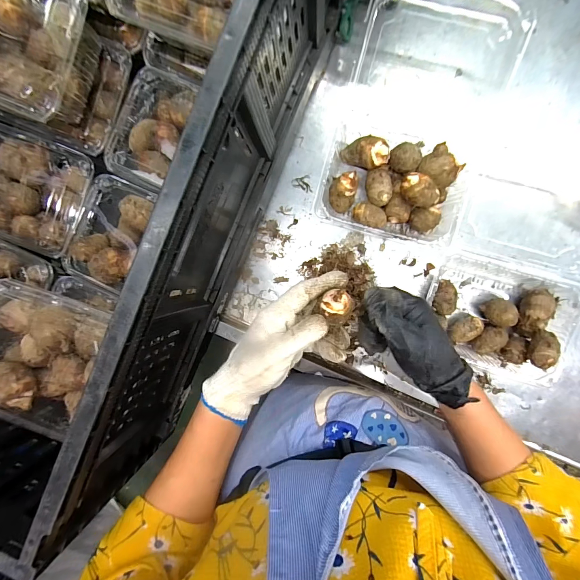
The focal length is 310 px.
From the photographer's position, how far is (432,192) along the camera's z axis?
35.9cm

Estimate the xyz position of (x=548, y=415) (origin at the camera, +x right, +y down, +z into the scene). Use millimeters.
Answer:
(356, 173, 424)

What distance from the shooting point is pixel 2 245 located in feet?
1.26

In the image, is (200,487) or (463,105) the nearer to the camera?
(200,487)

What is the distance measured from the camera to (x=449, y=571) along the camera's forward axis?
0.17 meters

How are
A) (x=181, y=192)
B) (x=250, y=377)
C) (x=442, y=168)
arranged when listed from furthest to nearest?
(x=442, y=168)
(x=250, y=377)
(x=181, y=192)

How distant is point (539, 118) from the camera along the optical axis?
0.40m

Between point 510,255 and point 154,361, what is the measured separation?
0.45 metres

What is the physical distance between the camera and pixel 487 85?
39.5 centimetres

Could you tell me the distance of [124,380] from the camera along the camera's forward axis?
0.748 feet

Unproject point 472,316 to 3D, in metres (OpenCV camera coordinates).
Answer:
(0.240, 0.034, 0.405)

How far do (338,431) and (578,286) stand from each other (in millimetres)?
330

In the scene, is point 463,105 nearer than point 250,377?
No

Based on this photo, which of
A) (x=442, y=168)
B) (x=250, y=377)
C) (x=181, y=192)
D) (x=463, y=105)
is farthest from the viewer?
(x=463, y=105)

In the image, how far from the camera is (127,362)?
0.22m

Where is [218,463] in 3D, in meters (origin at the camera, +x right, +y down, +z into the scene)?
(-0.070, 0.170, 0.301)

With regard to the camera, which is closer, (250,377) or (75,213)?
(250,377)

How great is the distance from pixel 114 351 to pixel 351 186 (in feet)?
1.02

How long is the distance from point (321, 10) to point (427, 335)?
1.159 feet

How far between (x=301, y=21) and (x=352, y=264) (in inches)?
10.72

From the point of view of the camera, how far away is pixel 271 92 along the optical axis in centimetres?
31.2

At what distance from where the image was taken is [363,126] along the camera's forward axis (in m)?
0.41

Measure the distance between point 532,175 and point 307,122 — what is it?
1.016 feet
